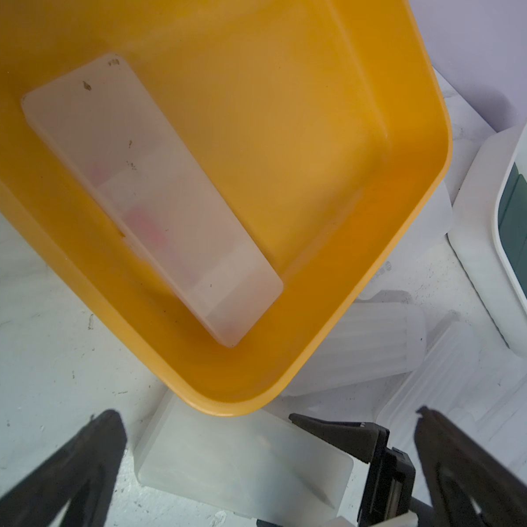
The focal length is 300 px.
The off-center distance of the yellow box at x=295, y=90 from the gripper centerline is 2.0 cm to the right.
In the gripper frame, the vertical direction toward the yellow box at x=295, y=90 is up.
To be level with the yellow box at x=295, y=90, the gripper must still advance 27.3 cm.
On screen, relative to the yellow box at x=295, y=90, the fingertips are lower.
